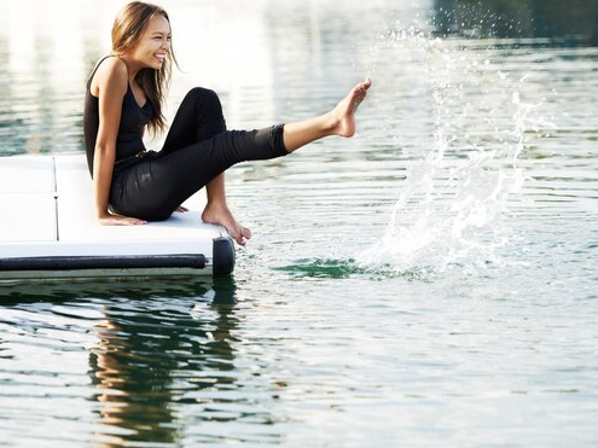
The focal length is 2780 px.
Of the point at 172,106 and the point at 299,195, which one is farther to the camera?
the point at 172,106

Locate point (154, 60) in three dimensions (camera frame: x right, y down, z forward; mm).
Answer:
(-681, -766, 13049)

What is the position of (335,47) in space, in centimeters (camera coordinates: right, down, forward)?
(43, -210, 3303)

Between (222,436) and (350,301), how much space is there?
298 cm

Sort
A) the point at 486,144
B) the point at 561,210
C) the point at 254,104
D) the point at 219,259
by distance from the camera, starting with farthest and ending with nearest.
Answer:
1. the point at 254,104
2. the point at 486,144
3. the point at 561,210
4. the point at 219,259

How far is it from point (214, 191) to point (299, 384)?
3503 millimetres

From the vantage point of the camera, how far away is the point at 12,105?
25.4 m

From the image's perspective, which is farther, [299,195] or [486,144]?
[486,144]

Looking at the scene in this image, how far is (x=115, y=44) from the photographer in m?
13.1

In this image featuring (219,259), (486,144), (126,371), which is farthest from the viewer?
(486,144)

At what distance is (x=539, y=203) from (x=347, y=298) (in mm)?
3658

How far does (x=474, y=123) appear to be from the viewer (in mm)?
21078

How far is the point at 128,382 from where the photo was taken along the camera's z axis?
10062 millimetres

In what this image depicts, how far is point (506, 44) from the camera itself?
32551 mm

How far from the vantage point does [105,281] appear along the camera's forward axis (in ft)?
41.4

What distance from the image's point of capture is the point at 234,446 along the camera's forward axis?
8.72 metres

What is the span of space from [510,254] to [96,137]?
2.04m

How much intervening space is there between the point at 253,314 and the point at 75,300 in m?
0.93

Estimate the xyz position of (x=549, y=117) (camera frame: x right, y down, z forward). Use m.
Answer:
(1.95, -0.83, 21.69)

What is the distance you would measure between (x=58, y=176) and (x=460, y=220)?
90.9 inches

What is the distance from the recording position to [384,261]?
513 inches

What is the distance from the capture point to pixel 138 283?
12602 mm

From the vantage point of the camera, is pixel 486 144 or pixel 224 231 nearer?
pixel 224 231
